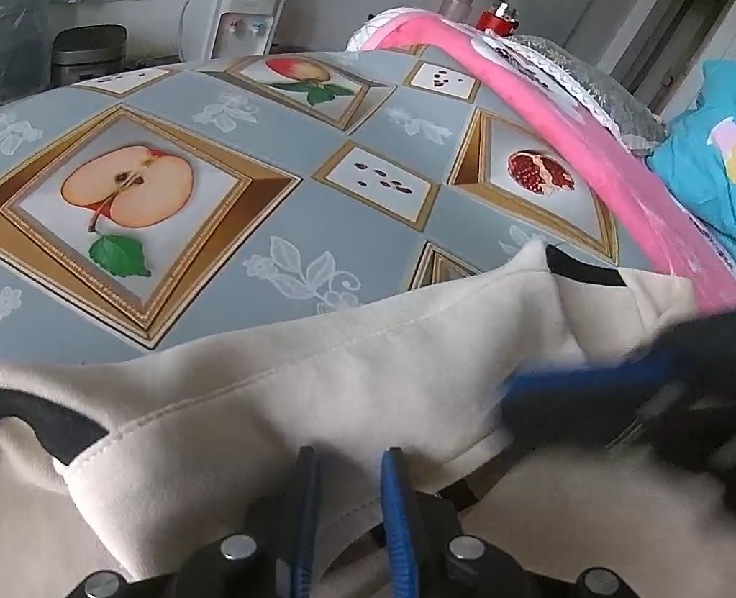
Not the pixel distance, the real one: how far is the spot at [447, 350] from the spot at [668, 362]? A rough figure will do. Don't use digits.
eight centimetres

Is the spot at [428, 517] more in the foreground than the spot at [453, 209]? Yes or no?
yes

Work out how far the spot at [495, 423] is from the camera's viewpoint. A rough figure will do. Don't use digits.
fourteen centimetres

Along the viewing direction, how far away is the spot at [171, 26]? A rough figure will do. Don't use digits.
one hundred twenty-nine centimetres

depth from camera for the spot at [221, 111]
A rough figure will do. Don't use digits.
twenty-six centimetres

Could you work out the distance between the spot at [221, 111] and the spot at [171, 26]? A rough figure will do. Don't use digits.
one hundred fifty centimetres

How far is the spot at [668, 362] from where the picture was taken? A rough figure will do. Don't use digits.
twelve centimetres

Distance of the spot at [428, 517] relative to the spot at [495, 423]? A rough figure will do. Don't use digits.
six centimetres

